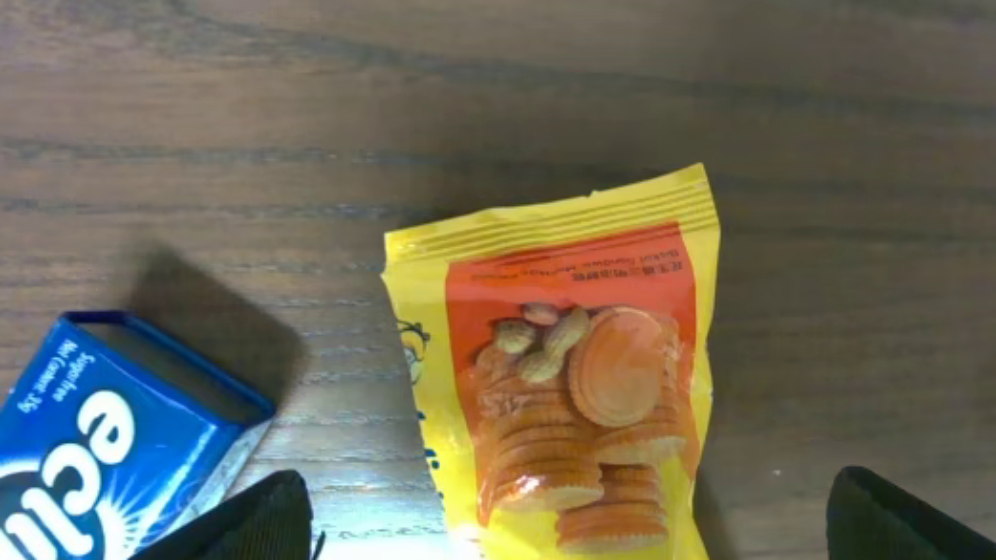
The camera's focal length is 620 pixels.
1. Is the small blue packet rightward of where the gripper currently is?
No
2. What is the remaining forward travel for the fingers to reach the small blue packet?
Approx. 1.7 cm.
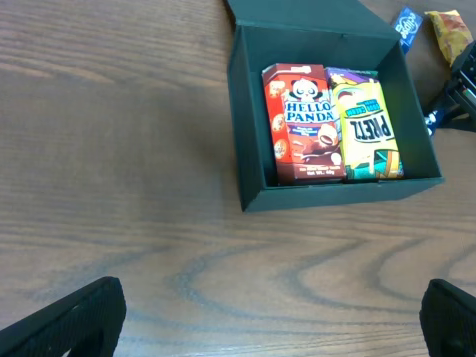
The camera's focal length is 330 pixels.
3. Is the Hello Panda box @ (304,131) rightward of where the gripper currently is?
Yes
4. What is the remaining forward travel for the fingers to reach the lid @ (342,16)?
Approx. 37.6 cm.
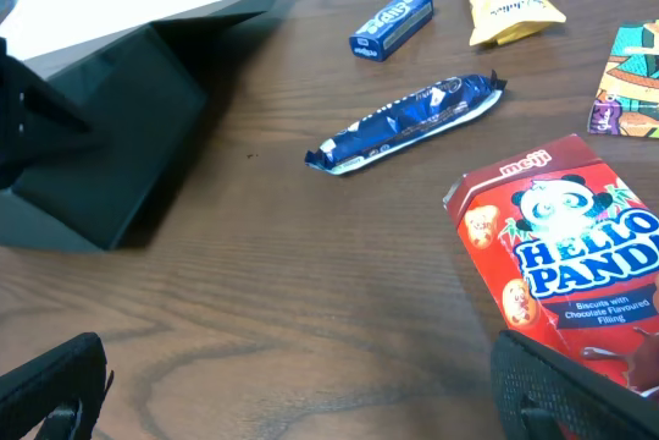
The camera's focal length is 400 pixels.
5. Is the Hello Panda box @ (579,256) rightward of where the gripper currently is?
Yes
6. What is the remaining forward travel for the fingers to reach the small blue packet @ (450,103)?
Approx. 21.2 cm.
